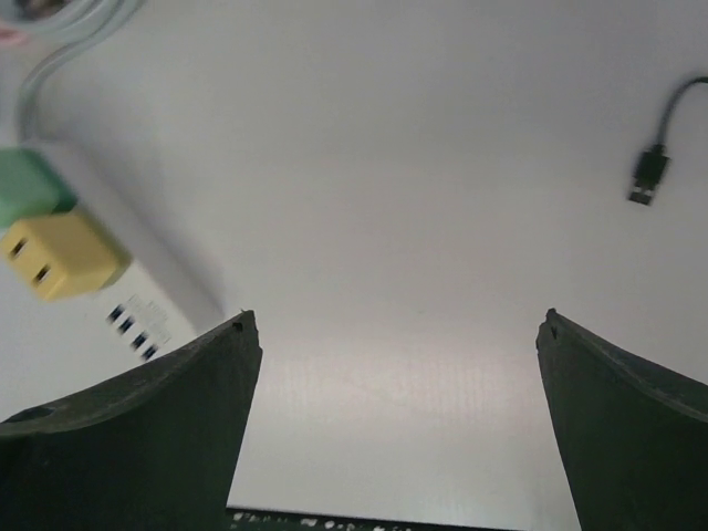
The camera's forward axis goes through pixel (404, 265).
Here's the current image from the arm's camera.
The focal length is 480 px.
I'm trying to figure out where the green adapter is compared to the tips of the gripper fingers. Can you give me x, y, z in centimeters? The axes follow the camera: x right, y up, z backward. (-20.3, 5.8, -9.0)
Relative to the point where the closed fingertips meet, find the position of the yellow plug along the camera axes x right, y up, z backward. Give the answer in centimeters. (-17.2, 2.4, -8.9)
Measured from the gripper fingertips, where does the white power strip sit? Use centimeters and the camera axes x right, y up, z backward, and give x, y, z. (-14.3, -0.9, -12.8)
